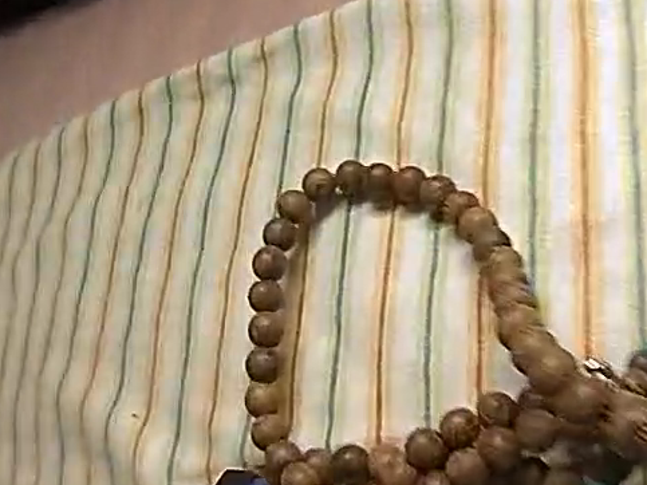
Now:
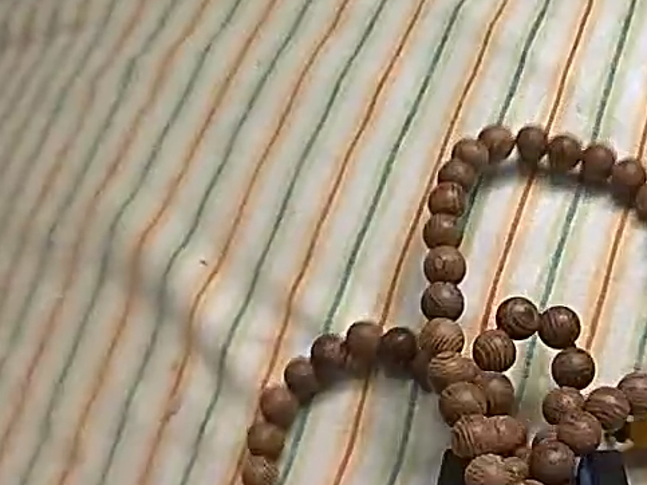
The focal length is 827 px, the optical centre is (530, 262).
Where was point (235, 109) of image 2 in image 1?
[129, 259]
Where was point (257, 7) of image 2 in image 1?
[127, 154]
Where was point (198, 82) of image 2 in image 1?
[95, 242]
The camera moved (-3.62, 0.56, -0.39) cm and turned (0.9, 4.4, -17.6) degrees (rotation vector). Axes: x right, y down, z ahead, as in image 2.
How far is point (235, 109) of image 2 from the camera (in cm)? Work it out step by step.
Same point in image 1: (129, 259)
Lens distortion: too large to triangulate
Depth ~ 17.2 cm
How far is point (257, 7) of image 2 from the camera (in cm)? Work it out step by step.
Same point in image 1: (127, 154)
Lens distortion: too large to triangulate
Depth ~ 18.5 cm
